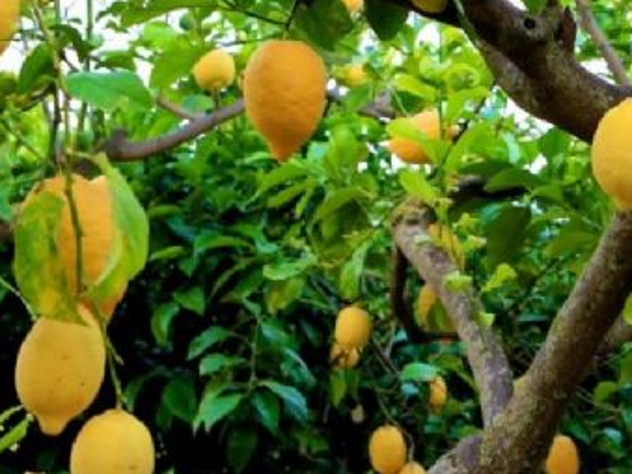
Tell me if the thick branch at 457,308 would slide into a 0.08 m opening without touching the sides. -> yes
